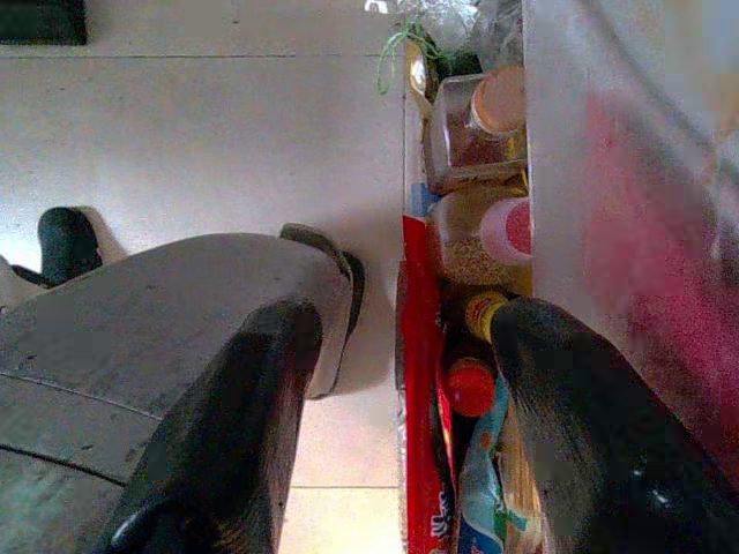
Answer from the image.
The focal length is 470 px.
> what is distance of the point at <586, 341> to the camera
I'd estimate 77 mm.
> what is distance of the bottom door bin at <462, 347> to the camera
I'd estimate 387 mm.
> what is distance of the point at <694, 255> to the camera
I'd estimate 92 mm.
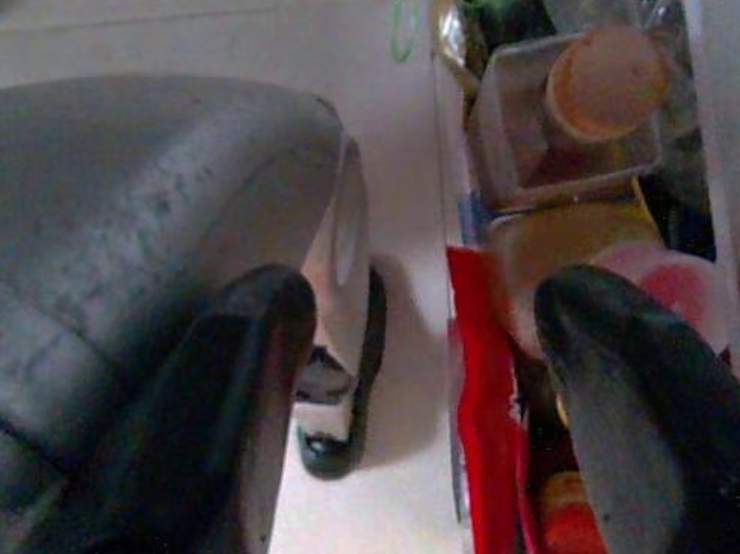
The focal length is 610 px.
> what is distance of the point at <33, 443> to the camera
I'd estimate 69 mm.
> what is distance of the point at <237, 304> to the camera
I'd estimate 84 mm.
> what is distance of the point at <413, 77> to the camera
I'd estimate 551 mm.
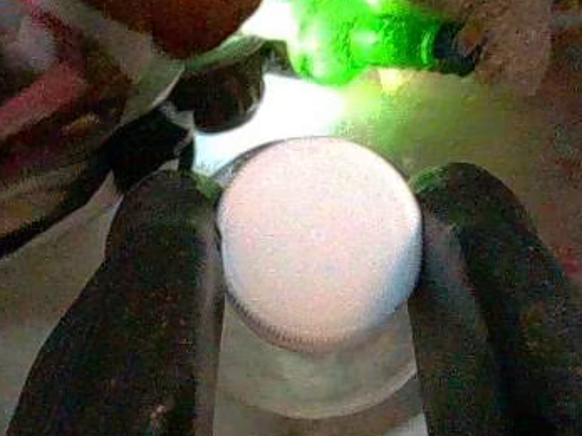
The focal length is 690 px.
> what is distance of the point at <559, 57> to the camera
I'd estimate 403 mm.
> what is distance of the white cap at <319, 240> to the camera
I'd estimate 91 mm.
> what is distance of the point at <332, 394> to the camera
I'd estimate 109 mm.
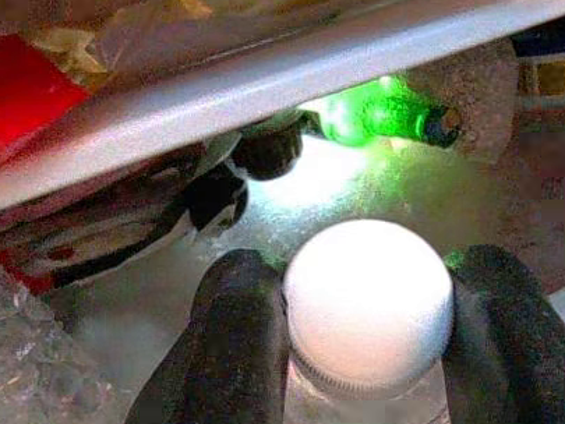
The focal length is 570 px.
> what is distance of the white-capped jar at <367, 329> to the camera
I'd estimate 90 mm.
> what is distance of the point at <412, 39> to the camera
I'd estimate 139 mm.
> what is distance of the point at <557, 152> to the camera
I'd estimate 408 mm.
